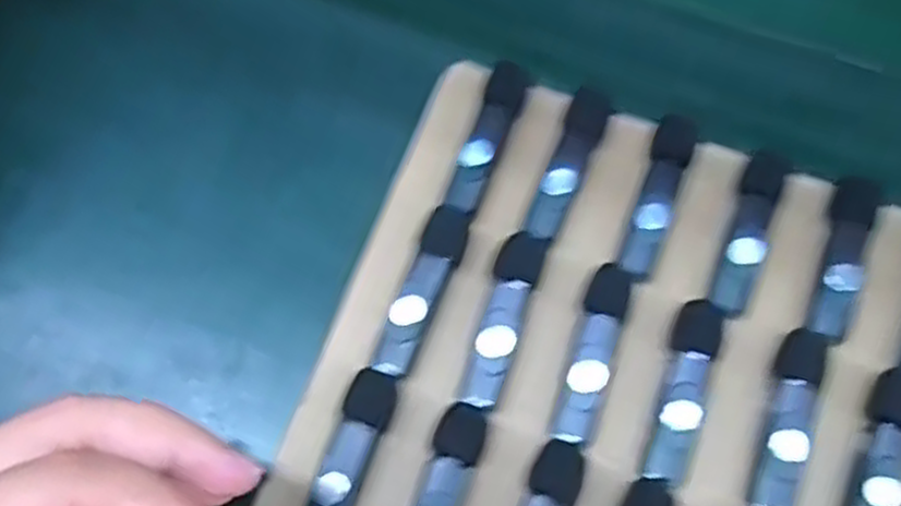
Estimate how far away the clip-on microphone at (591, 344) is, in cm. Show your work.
Edge pixels: (615, 264), (570, 442)
True size parallel to the image plane ≈ 6.5 cm
Apparent size = √((615 − 570)² + (442 − 264)²) = 184 px
Focal length ≈ 860 px
Distance from the camera = focal length × true size / apparent size = 860 × 6.5 / 184 = 30.4 cm
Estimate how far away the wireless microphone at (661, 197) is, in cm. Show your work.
Edge pixels: (683, 117), (632, 277)
True size parallel to the image plane ≈ 6.3 cm
Apparent size = √((683 − 632)² + (277 − 117)²) = 168 px
Distance from the camera = focal length × true size / apparent size = 860 × 6.3 / 168 = 32.2 cm
